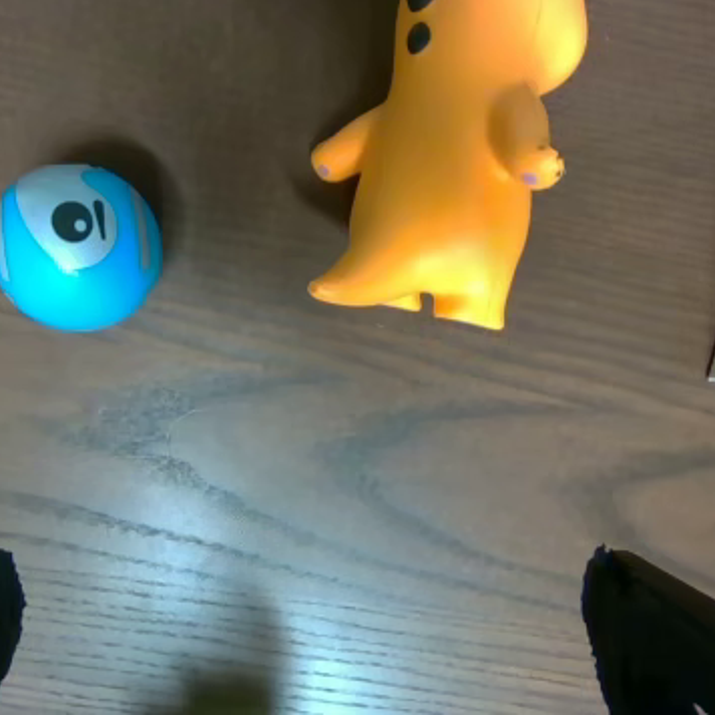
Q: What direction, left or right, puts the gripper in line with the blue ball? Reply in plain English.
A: Relative to my fingers, the blue ball is on my left.
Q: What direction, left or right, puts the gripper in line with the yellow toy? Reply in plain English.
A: Relative to my fingers, the yellow toy is on my right.
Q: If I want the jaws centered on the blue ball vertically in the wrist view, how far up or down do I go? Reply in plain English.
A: Seen from the wrist camera, the blue ball sits off the gripper axis vertically, at 15 millimetres up.
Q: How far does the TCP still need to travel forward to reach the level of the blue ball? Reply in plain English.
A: Along the tool axis, the blue ball sits beyond the tool tip by 132 millimetres.
